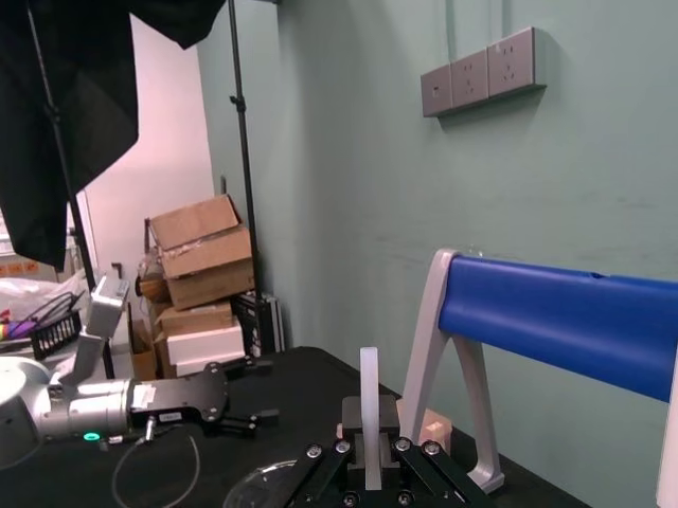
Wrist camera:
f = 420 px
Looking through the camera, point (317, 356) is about 0.867 m away.
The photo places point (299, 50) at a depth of 1.402 m.
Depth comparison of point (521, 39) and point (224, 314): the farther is point (224, 314).
